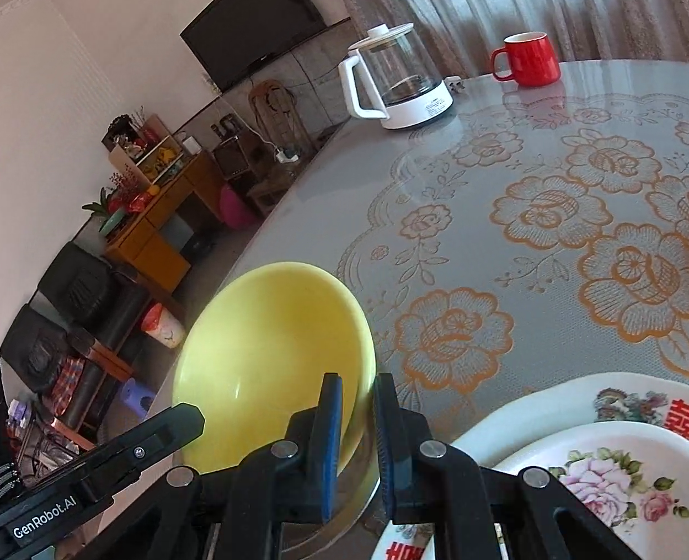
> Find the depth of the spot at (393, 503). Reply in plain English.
The camera sees the spot at (393, 503) at a depth of 6.4 centimeters.
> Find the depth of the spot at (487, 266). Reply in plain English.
The camera sees the spot at (487, 266) at a depth of 25.7 centimeters.
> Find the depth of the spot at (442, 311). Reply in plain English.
The camera sees the spot at (442, 311) at a depth of 25.2 centimeters.
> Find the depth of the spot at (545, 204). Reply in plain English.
The camera sees the spot at (545, 204) at a depth of 26.8 centimeters.
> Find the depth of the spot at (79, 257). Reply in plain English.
The camera sees the spot at (79, 257) at a depth of 212.8 centimeters.
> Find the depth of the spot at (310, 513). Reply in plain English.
The camera sees the spot at (310, 513) at a depth of 6.4 centimeters.
